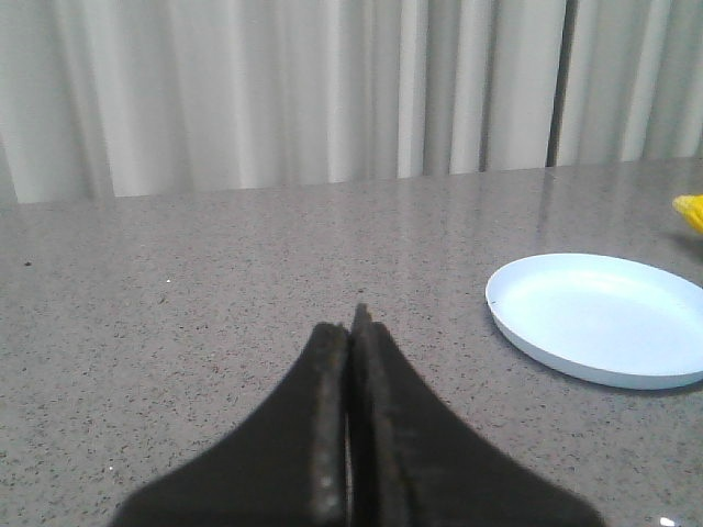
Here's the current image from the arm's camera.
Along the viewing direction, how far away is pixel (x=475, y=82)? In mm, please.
800

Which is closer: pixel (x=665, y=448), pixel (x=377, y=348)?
pixel (x=377, y=348)

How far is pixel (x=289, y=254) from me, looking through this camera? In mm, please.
581

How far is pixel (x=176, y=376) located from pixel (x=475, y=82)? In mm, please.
609

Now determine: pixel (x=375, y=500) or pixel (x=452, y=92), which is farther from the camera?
pixel (x=452, y=92)

